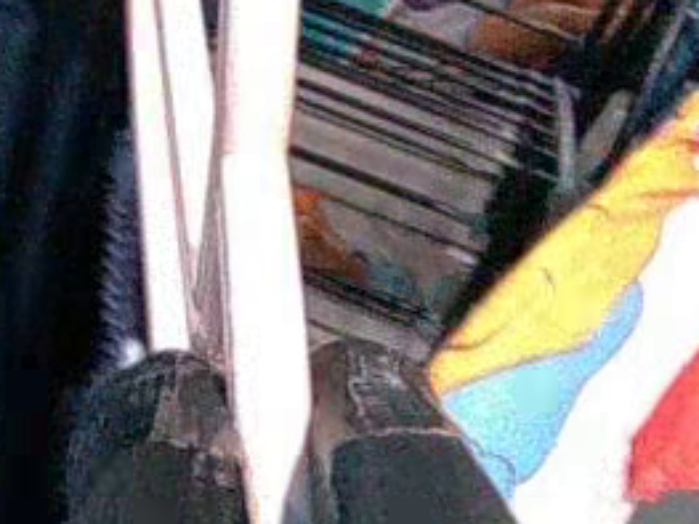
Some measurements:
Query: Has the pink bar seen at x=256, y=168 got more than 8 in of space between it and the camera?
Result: No.
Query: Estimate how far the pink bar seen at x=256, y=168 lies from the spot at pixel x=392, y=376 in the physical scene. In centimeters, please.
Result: 1.9 cm.
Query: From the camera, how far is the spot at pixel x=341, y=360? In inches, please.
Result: 3.3 in.
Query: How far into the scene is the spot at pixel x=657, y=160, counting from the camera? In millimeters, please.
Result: 440 mm.
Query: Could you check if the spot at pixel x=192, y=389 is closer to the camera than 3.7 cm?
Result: No.
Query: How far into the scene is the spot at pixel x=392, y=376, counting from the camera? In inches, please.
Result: 3.2 in.
